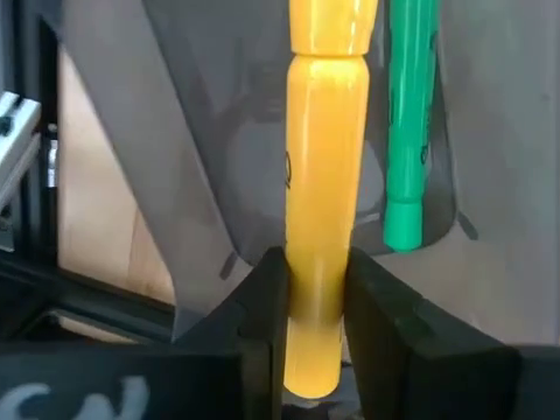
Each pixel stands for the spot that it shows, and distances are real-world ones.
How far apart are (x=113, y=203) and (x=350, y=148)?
179 mm

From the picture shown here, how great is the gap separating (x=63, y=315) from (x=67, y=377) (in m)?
0.237

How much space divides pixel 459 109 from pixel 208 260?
0.153 m

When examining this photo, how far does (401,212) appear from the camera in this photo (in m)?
0.171

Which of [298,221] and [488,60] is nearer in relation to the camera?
[298,221]

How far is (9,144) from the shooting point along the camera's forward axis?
0.616ft

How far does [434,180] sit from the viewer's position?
0.182m

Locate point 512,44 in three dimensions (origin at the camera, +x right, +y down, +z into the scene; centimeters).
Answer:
(9.6, -6.8, 15.4)

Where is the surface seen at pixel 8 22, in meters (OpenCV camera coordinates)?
(-0.131, -0.090, 0.180)

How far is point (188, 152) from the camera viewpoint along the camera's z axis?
195 mm

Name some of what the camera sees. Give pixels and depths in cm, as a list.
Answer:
- grey bin [200,175]: 19.9 cm
- yellow marker [317,175]: 8.0 cm
- green marker [410,128]: 15.4 cm

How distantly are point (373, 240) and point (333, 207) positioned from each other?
0.125 meters

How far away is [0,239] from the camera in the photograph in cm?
23.7

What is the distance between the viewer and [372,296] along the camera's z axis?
0.076 metres

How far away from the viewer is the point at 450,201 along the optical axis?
0.606ft

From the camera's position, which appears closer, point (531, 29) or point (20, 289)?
point (531, 29)

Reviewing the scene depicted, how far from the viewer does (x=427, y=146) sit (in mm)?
160

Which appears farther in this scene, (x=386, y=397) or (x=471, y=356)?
(x=386, y=397)
